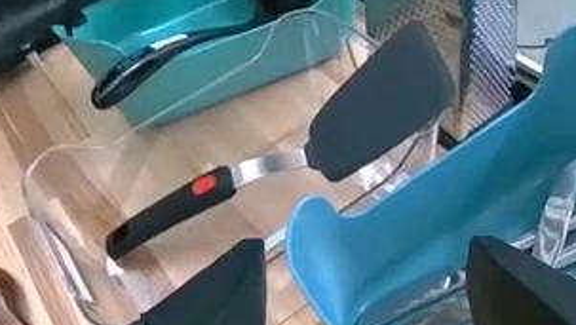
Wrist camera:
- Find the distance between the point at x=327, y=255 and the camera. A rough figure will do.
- ~14 inches
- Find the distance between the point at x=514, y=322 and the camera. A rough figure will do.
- ~3 inches
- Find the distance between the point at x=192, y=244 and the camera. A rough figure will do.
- ~19 inches
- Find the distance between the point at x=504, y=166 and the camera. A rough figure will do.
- ~17 inches
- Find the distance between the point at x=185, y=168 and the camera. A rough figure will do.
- ~21 inches
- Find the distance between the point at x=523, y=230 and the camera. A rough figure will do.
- ~17 inches
